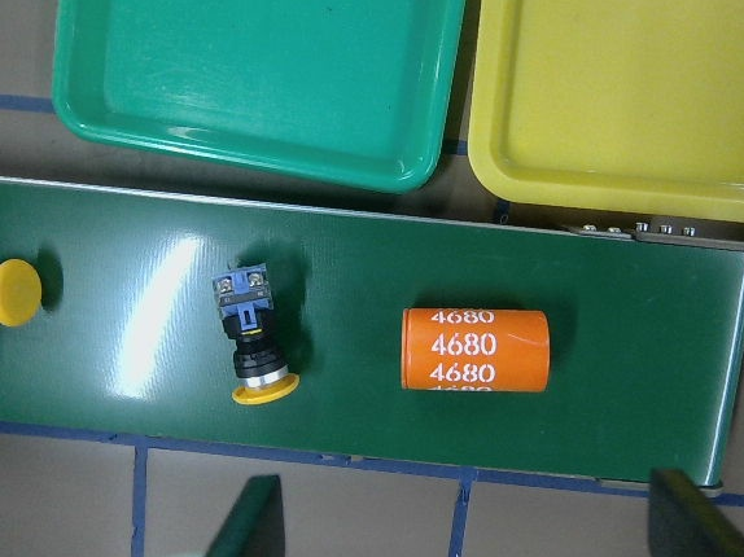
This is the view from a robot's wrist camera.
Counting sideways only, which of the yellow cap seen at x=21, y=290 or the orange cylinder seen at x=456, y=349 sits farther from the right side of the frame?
The yellow cap.
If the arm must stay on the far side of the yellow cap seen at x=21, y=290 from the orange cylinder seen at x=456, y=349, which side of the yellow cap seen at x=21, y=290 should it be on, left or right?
Left.
